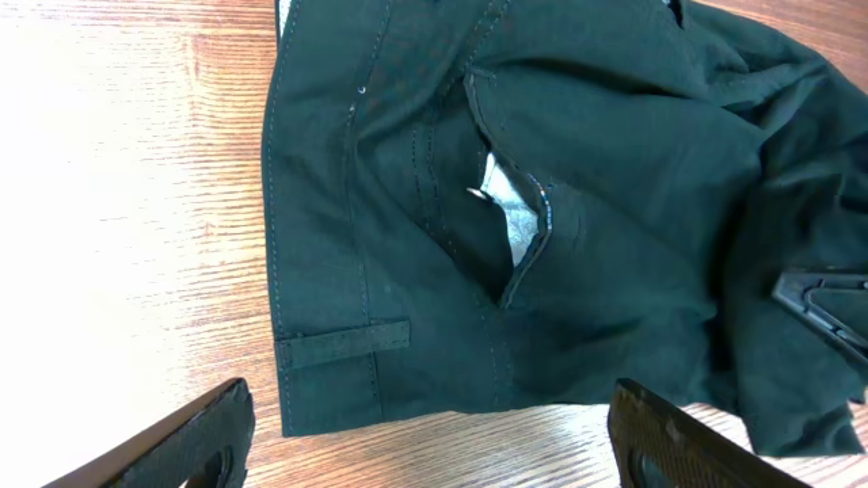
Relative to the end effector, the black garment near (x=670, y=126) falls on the right.
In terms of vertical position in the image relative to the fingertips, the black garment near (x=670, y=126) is further up.
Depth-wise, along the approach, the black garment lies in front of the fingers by 7.4 inches.
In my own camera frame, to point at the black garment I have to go up.
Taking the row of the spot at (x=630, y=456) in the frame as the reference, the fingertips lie above it.
